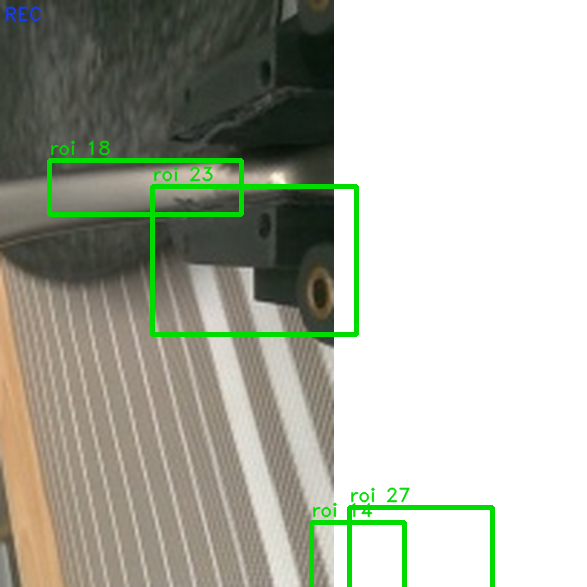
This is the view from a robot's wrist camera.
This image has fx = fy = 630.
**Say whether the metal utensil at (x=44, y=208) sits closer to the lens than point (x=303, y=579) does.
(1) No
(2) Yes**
(2) Yes

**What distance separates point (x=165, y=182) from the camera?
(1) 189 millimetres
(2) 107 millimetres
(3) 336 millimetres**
(2) 107 millimetres

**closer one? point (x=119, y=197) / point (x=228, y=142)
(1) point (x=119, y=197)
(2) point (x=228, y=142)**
(2) point (x=228, y=142)

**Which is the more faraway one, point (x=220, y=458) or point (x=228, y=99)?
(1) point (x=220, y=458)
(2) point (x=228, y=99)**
(1) point (x=220, y=458)

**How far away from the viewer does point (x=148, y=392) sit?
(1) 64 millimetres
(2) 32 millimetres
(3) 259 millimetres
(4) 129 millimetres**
(3) 259 millimetres

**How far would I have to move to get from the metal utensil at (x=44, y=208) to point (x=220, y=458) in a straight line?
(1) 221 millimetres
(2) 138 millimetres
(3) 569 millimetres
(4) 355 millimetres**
(2) 138 millimetres

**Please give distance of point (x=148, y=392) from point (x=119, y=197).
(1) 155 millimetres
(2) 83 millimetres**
(1) 155 millimetres

